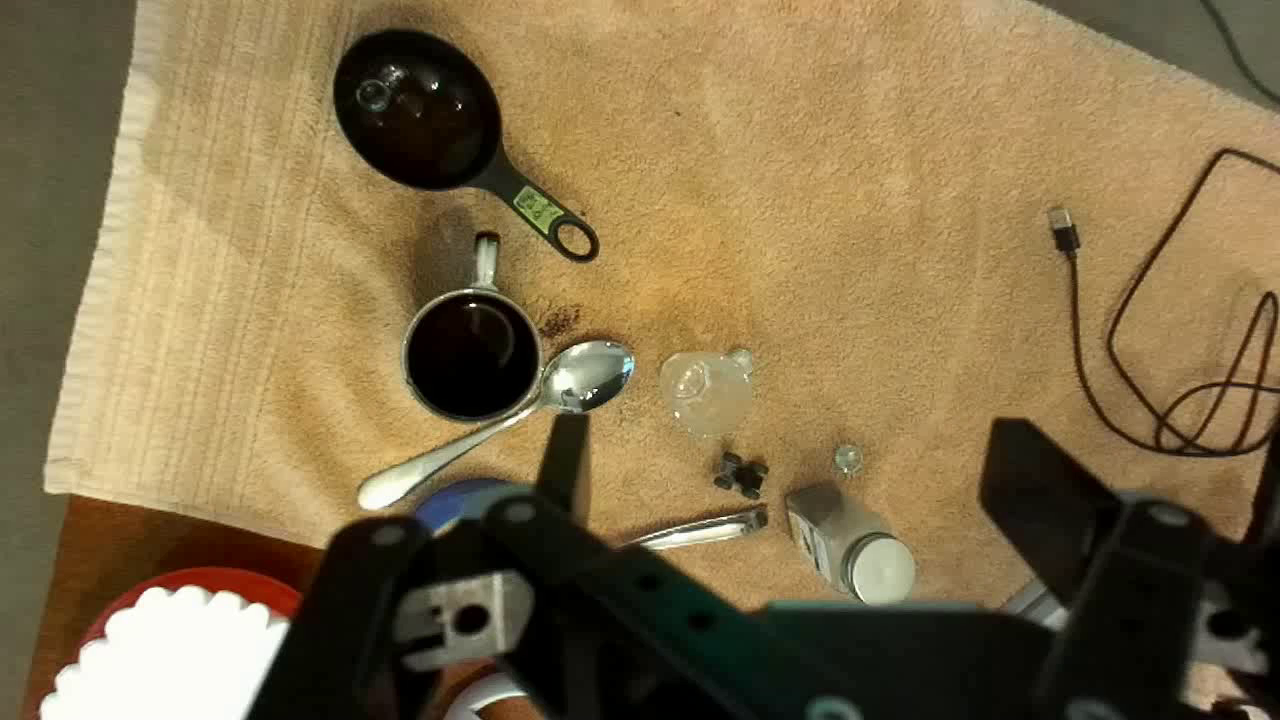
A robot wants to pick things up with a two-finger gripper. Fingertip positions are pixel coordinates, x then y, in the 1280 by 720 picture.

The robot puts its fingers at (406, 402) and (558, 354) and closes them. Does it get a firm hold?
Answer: Yes

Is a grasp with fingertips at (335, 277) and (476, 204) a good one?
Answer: No

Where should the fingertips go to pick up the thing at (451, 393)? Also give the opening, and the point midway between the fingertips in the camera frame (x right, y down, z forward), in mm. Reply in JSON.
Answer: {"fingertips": [[391, 361], [542, 301]], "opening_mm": 90, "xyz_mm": [-101, -18, 414]}

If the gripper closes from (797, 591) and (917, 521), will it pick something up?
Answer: Yes

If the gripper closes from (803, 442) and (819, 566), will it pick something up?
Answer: No

